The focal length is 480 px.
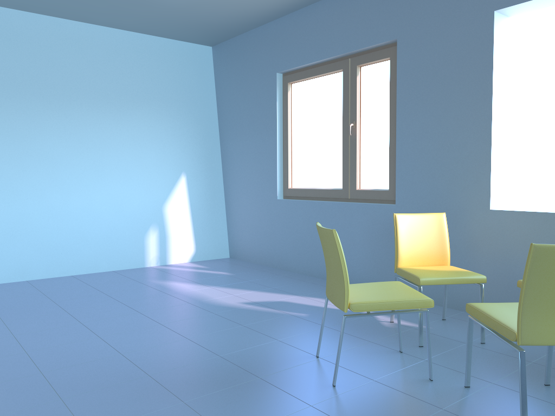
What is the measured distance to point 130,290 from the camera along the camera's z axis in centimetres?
401

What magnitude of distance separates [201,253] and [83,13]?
270cm

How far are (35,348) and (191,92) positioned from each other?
358cm

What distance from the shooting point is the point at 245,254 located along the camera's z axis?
212 inches

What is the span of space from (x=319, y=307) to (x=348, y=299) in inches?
53.1

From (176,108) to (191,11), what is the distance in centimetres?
118

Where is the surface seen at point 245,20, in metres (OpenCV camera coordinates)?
(-0.32, -1.87, 4.81)

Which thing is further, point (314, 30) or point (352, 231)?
point (314, 30)

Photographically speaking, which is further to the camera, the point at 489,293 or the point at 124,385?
the point at 489,293

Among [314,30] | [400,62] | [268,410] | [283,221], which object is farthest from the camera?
[283,221]

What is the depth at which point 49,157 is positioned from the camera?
4514mm

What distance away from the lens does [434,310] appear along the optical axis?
3338 mm

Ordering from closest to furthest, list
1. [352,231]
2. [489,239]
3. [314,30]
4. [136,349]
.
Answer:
[136,349], [489,239], [352,231], [314,30]

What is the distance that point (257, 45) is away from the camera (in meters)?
5.03

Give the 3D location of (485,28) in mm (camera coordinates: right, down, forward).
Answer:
(1344, -1155, 3099)

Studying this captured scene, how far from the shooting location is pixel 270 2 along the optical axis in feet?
14.2

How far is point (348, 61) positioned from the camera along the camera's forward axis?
4114mm

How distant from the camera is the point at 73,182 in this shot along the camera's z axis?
4629 millimetres

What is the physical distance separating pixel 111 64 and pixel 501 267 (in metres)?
4.12

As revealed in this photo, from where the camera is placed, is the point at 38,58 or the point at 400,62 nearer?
the point at 400,62

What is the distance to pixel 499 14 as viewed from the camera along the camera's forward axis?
3096 millimetres

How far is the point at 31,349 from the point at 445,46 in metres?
3.22

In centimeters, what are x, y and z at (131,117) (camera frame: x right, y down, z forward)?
(-153, -95, 505)
